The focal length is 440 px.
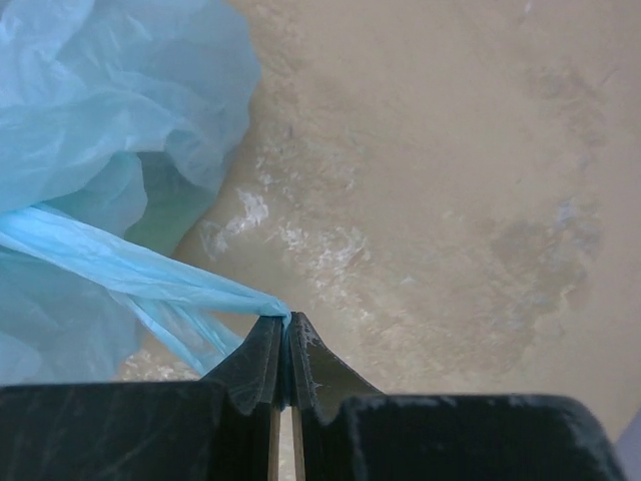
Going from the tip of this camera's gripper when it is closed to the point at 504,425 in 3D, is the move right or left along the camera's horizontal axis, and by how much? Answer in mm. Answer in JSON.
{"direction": "right", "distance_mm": 25}

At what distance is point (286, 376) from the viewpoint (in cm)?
8.6

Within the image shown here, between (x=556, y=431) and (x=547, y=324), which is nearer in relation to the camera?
(x=556, y=431)

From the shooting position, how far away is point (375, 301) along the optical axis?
0.342 meters

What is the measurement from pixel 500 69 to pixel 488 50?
0.060 feet

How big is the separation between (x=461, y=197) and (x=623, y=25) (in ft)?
0.676

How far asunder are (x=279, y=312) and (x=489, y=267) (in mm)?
263

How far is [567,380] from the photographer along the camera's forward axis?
0.361 meters

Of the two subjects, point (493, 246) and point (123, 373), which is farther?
point (493, 246)

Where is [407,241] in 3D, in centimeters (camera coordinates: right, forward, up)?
(6.7, 34.8, -0.1)

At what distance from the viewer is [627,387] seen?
14.48 inches

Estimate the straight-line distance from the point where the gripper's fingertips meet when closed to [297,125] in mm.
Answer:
225

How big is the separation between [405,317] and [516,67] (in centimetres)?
22.4

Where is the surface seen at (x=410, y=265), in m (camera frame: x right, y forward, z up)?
(0.070, 0.347, -0.019)

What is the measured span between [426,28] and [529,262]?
206 mm

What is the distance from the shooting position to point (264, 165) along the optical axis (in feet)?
1.099

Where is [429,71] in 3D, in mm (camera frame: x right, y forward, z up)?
(87, 356, 136)

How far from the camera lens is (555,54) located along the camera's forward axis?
372mm

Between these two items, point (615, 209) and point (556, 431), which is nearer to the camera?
point (556, 431)

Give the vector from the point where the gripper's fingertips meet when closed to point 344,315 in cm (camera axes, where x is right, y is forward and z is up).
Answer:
(2.9, 19.1, -3.0)

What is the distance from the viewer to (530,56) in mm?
368

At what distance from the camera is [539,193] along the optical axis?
36.4 centimetres

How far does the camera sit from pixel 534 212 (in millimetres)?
363

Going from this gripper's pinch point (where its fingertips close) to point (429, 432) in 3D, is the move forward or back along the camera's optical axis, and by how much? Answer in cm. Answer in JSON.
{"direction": "back", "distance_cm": 11.6}

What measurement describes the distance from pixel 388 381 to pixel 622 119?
0.292 metres

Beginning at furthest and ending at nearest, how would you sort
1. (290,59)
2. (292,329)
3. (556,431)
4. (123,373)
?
(290,59), (123,373), (292,329), (556,431)

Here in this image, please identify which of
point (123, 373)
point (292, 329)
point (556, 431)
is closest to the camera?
point (556, 431)
